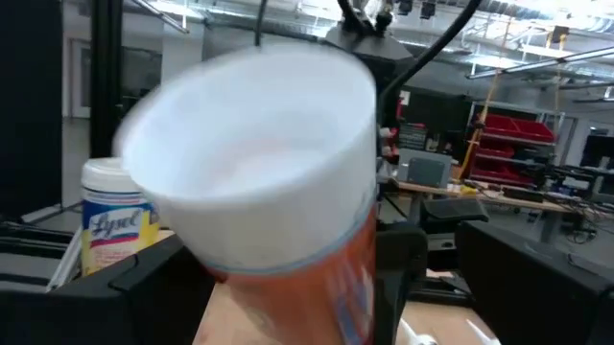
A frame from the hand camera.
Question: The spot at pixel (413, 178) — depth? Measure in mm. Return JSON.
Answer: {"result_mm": 2125}

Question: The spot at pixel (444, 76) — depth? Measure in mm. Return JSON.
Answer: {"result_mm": 4616}

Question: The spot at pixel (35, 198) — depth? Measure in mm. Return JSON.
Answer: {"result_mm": 2445}

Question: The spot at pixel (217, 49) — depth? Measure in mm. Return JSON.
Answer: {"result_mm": 4700}

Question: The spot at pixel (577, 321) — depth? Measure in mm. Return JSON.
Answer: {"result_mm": 62}

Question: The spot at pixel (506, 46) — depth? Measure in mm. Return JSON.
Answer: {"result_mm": 4238}

